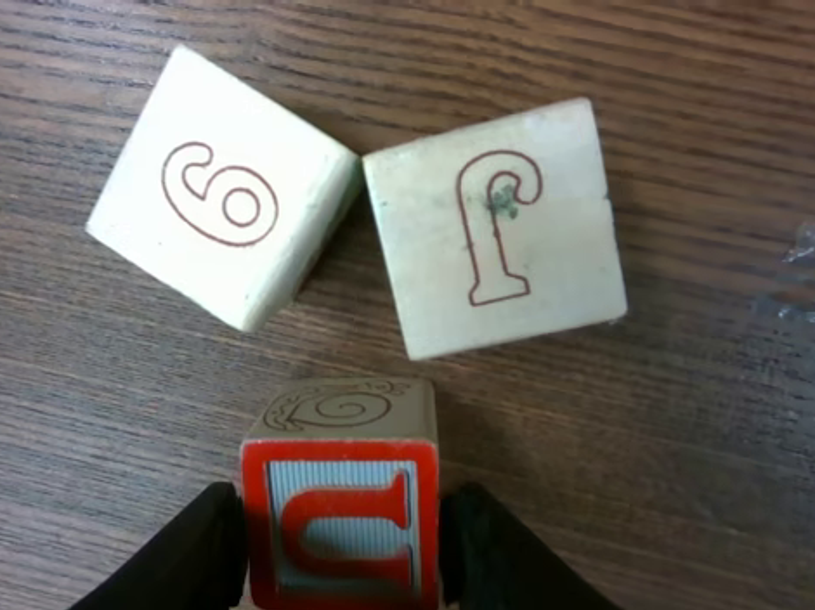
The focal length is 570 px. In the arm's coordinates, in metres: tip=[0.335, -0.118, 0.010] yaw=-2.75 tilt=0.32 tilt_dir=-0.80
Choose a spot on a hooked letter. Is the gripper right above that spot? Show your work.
Hooked letter: pixel (491, 226)
Spot straight below the gripper: (344, 512)
Gap right in the picture ~ 0.021 m
Gap up in the picture ~ 0.048 m
Picture right, in the arm's axes = (cos(yaw), sin(yaw)) = (cos(-2.75), sin(-2.75)) = (-0.924, -0.382)
Picture up, in the arm's axes = (-sin(yaw), cos(yaw)) = (0.382, -0.924)
Move = gap right * picture right + gap up * picture up = 0.021 * (-0.924, -0.382) + 0.048 * (0.382, -0.924) = (-0.001, -0.052) m
New position = tip + move = (0.335, -0.118) + (-0.001, -0.052) = (0.334, -0.170) m
Length of the move = sqrt((-0.001)**2 + (-0.052)**2) = 0.052 m
Lined up (within 0.02 m)? 0.052 >= 0.02, so no
